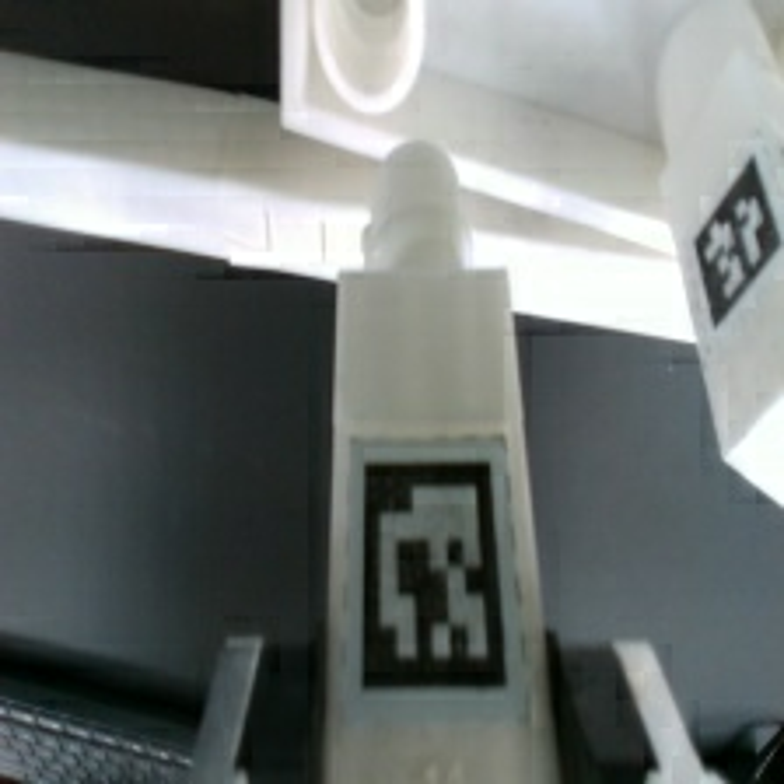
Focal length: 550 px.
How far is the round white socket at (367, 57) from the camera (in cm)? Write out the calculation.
True span ≈ 3.3 cm
Endpoints: (320, 57), (421, 57)
Span in pixels = 421 - 320 = 101 px
Depth = focal length * true span / span in pixels = 550 * 3.3 / 101 = 18.0 cm
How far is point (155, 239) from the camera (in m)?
0.20
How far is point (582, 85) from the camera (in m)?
0.20
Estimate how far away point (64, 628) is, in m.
0.41
